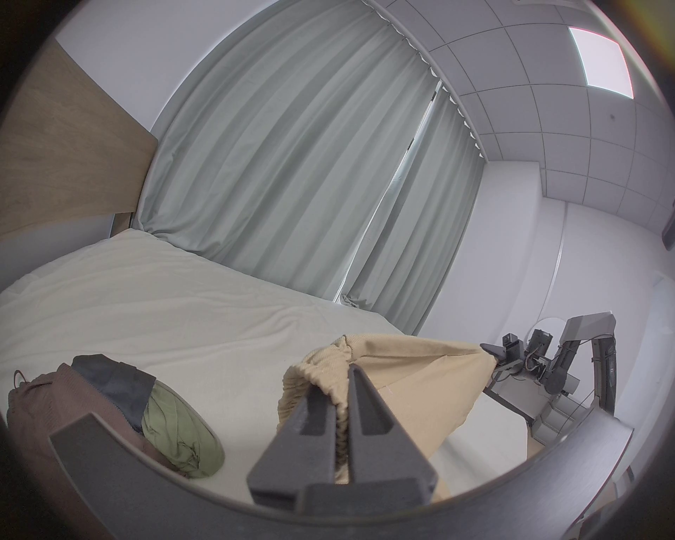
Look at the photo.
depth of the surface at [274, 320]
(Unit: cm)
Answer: ~67.9 centimetres
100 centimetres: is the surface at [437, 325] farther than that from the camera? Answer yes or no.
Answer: yes
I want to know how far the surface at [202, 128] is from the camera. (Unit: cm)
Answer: ~66.2 centimetres
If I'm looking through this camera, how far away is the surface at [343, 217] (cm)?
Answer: ~123.2 centimetres
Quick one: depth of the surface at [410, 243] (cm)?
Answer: ~165.2 centimetres
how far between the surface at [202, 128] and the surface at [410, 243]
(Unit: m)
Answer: ~1.785 metres
